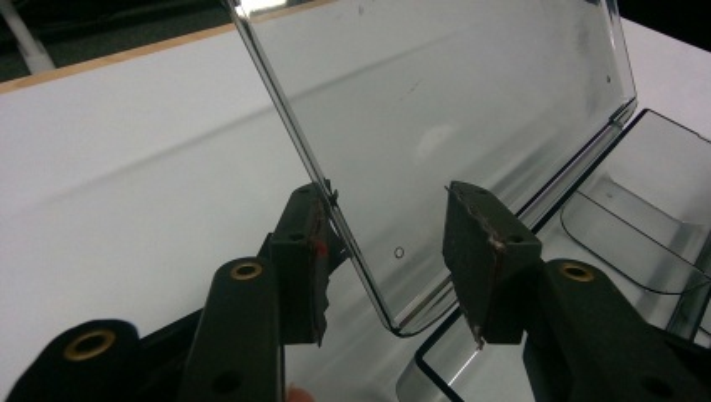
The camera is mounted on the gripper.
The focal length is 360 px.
Prompt: how much farther is the surface at (126,62) compared to the surface at (661,153)
In m, please. Number only.
Response: 0.058

Prompt: Which of the surface at (198,268) and the surface at (247,171) is the camera farther from?
Response: surface at (247,171)

Prompt: Is the surface at (20,342) more remote from the camera than the surface at (679,159)? (Y/N)
Response: N

Prompt: camera to the surface at (220,211) distance pls
In m, please. Number only.
Response: 0.171

Prompt: How far is it from the surface at (247,171) over to the surface at (20,342) in m? Number only.
Response: 0.109

Prompt: Distance from the surface at (679,159) to the surface at (661,153) in m? Number only.
Response: 0.008

